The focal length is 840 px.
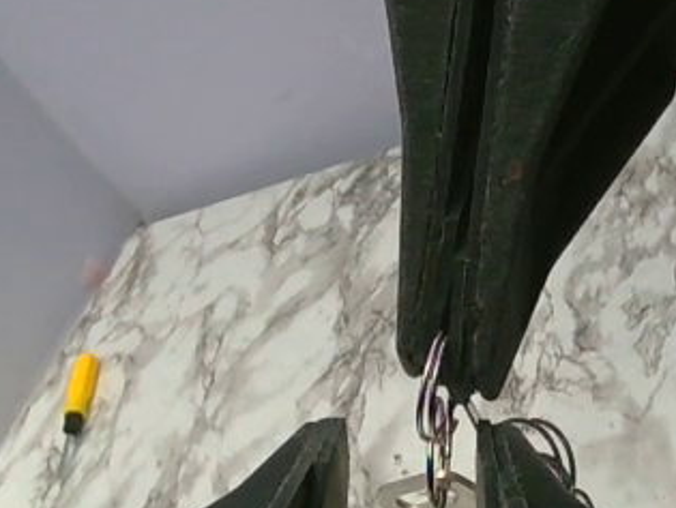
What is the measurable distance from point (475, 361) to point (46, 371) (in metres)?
0.78

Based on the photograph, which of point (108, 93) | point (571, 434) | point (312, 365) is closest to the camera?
point (571, 434)

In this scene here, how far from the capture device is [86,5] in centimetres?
84.5

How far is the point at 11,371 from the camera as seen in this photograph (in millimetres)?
833

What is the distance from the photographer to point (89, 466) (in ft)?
2.27

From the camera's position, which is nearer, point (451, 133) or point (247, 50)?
point (451, 133)

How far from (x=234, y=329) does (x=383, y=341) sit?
0.17m

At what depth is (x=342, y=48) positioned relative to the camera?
80.0cm

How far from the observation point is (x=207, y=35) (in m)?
0.83

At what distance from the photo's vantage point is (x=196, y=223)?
92.2 cm

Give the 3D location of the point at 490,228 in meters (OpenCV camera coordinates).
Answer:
(0.024, -0.004, 0.131)

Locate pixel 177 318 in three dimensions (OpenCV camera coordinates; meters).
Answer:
(-0.145, 0.060, 0.795)

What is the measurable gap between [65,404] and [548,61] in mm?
699

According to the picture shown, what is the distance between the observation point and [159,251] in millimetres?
917

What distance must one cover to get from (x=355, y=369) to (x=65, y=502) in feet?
0.85

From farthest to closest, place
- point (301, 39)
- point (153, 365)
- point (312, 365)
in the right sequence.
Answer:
point (301, 39)
point (153, 365)
point (312, 365)

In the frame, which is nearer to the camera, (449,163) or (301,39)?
(449,163)

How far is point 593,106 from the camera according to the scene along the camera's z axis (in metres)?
0.15

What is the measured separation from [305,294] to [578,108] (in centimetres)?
57.4

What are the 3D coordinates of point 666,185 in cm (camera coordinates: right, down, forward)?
(23.1, -4.9, 57.6)

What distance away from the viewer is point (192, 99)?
2.914 ft

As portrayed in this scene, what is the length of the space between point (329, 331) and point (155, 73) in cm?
36.6

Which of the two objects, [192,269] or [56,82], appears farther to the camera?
[56,82]
